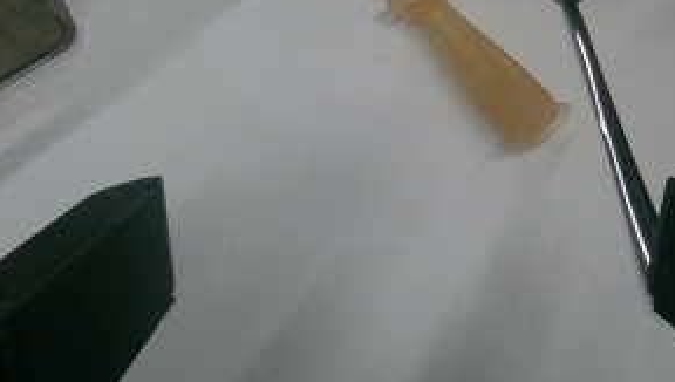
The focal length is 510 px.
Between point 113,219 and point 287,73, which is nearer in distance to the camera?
point 113,219

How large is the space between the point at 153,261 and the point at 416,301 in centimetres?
7.5

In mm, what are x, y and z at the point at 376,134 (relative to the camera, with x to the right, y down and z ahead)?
(13, -19, 167)

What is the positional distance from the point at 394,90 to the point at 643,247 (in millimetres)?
93

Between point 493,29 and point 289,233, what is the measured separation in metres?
0.12

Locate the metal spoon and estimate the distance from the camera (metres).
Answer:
[603,101], 0.178 metres

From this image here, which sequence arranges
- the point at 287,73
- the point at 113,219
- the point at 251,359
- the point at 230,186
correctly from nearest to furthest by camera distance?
the point at 113,219, the point at 251,359, the point at 230,186, the point at 287,73

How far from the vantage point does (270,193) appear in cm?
15.3

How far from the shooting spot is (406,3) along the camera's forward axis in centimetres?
18.9

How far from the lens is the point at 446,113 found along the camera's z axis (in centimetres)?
17.2

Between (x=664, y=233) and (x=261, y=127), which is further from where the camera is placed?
(x=261, y=127)

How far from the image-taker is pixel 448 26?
179mm

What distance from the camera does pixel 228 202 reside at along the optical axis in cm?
15.1

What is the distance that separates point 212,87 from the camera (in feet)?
0.57

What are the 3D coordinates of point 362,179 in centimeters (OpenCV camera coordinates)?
(0.8, -0.4, 15.7)

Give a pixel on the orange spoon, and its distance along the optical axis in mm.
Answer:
(467, 59), 170 mm

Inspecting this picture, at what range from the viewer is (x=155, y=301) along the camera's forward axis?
0.09m

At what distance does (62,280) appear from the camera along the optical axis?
6.5cm

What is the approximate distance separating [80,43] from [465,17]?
0.14 metres
